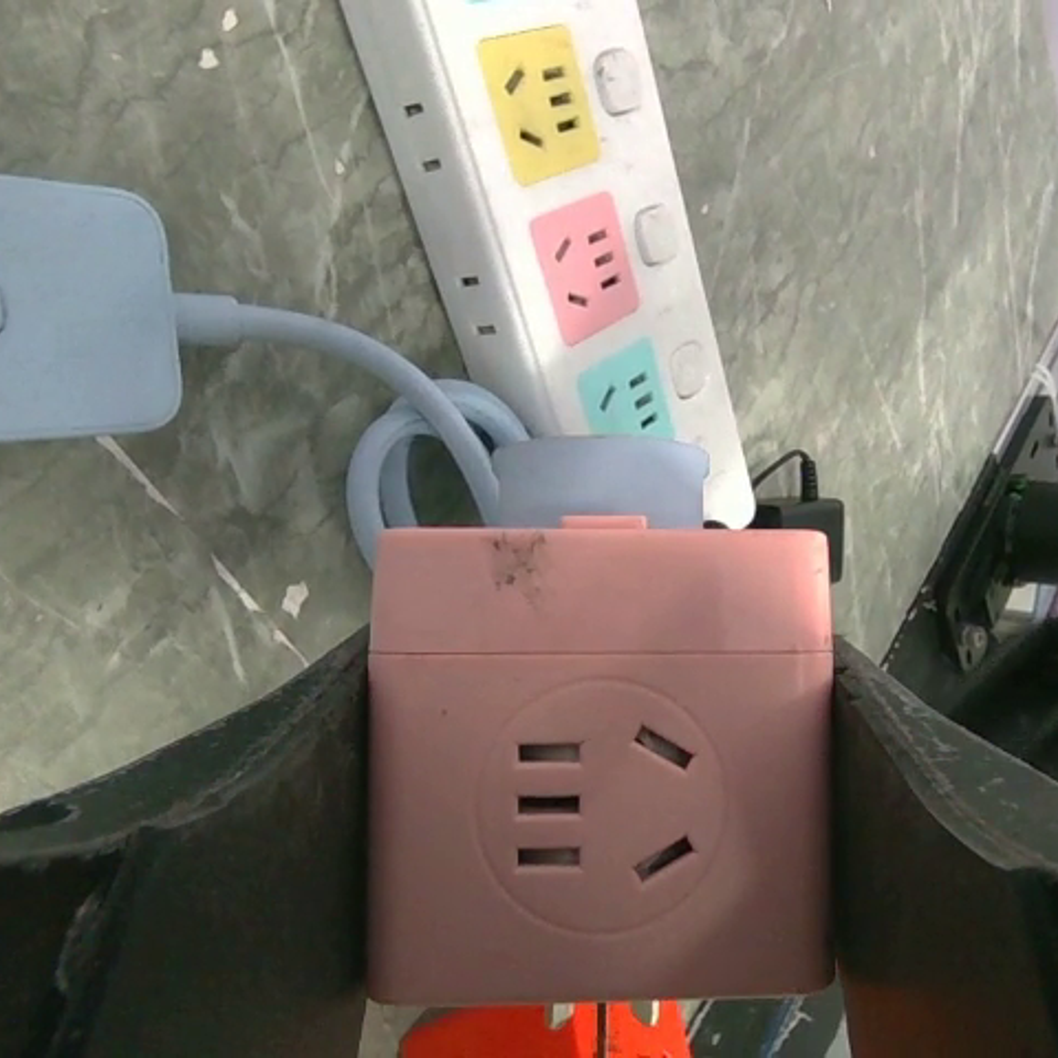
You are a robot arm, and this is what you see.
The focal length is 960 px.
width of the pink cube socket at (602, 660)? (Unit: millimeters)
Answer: 56 mm
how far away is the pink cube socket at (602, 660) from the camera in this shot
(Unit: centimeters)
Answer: 12 cm
